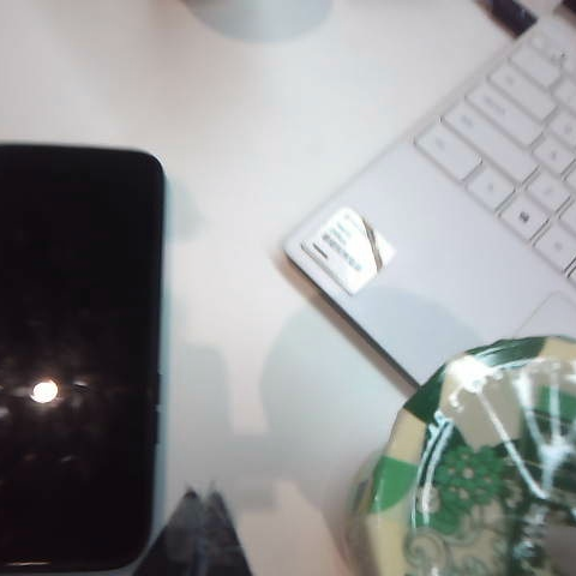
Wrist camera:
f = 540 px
**If we keep only the pixel columns to the right of the black phone seen at 34,465's center, is the white laptop seen at 479,234's center kept?
[A] yes
[B] no**
[A] yes

**Suppose you tipped the photo onto its side so its top edge faced right. Which of the white laptop seen at 479,234 or the black phone seen at 34,465 would sit nearer the right edge?
[A] the white laptop
[B] the black phone**
[A] the white laptop

**Rotate this picture by 180°. Which side is the white laptop seen at 479,234 on relative to the black phone seen at 34,465, left or right?
[A] right
[B] left**
[B] left

